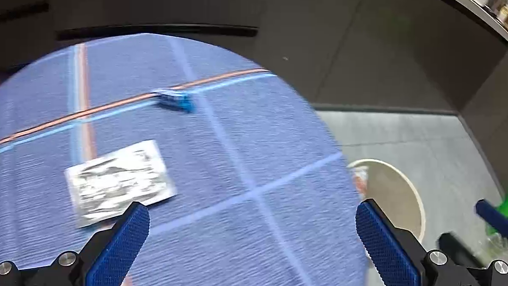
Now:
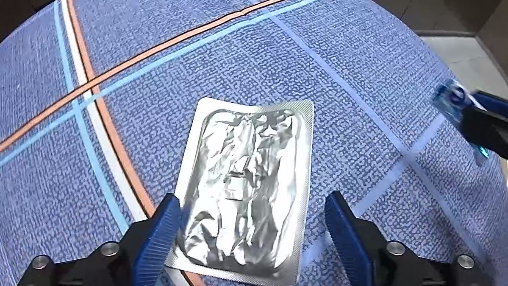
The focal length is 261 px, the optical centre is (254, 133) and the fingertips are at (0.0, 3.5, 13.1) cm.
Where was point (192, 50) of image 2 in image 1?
[143, 107]
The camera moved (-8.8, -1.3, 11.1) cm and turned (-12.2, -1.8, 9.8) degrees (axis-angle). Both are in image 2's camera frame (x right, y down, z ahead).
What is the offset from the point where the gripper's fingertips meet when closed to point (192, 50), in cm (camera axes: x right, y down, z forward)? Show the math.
In image 1: (143, 107)
Lens distortion: too large to triangulate
Depth by eye ≈ 16.6 cm
Right of the camera ≈ -4.2 cm
Down from the camera ≈ -5.6 cm
Offset = (right, down, depth) - fingertips = (-4.2, -5.6, 16.6) - (0.0, 3.5, 13.1) = (-4.2, -9.1, 3.5) cm
Between the fingers? no
